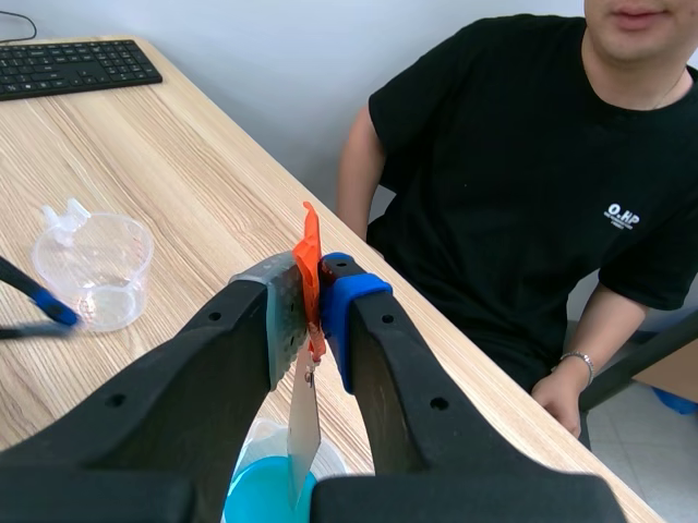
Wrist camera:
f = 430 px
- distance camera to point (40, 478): 43 millimetres
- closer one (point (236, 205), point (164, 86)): Point (236, 205)
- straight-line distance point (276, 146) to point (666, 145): 734 millimetres
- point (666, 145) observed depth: 567 millimetres
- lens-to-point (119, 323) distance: 406 millimetres
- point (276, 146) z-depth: 976 millimetres
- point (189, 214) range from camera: 544 millimetres
